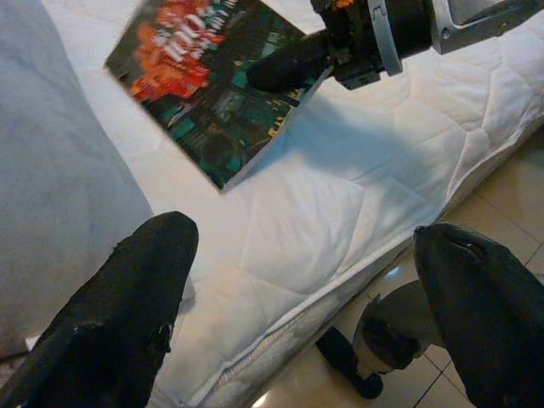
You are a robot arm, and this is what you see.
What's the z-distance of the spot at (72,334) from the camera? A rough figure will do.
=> Approx. 6 cm
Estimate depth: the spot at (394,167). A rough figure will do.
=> Approx. 39 cm
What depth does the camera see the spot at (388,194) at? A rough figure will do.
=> Approx. 38 cm
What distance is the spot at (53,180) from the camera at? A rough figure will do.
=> Approx. 17 cm
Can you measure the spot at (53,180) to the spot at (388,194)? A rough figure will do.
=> Approx. 31 cm
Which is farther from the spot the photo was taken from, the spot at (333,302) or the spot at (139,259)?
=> The spot at (333,302)
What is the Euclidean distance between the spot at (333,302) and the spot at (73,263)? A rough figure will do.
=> Approx. 28 cm
